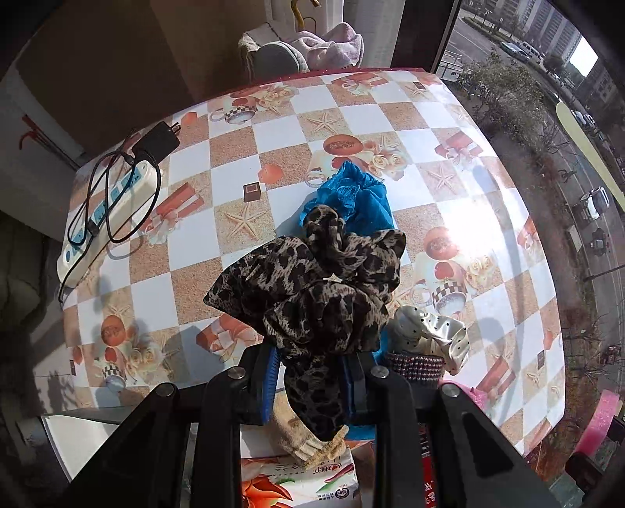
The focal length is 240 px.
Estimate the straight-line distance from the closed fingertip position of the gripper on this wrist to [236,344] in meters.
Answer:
0.12

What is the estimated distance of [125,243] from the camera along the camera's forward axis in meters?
0.25

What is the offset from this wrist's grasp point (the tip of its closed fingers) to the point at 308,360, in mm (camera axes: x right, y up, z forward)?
(1, -4, -37)

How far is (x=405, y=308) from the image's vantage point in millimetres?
190

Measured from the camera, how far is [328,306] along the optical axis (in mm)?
83

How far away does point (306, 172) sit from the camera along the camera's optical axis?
10.58 inches

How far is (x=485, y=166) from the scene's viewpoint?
0.891 feet

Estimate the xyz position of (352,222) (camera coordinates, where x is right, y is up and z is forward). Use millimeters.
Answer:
(42, 40, 218)

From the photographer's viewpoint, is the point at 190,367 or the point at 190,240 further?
the point at 190,240

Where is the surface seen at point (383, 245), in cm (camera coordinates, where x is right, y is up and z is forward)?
(3.1, 0.8, 9.4)

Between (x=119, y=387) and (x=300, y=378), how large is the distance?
0.926 ft

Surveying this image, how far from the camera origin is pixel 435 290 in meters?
0.23

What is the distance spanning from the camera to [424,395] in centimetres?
6.7

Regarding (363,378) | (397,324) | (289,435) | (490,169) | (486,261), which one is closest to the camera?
(363,378)

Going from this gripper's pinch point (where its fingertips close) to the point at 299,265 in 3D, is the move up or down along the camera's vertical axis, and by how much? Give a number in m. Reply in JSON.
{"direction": "up", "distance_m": 0.035}

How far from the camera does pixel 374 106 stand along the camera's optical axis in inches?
11.75

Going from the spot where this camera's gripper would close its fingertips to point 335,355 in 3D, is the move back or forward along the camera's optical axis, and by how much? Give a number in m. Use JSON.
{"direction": "back", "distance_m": 0.042}

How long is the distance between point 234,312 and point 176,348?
0.556 ft

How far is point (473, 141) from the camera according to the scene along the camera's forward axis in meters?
0.28

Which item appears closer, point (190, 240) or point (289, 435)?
point (289, 435)

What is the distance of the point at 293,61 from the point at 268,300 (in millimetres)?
518

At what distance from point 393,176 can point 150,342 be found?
350mm

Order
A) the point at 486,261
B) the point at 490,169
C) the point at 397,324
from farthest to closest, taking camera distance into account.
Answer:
the point at 490,169
the point at 486,261
the point at 397,324

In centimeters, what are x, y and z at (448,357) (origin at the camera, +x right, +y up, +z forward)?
(11.8, -7.5, 16.4)

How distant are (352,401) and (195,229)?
0.820 ft

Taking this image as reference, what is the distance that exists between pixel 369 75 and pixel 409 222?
0.30 m

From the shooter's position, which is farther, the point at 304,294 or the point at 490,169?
the point at 490,169
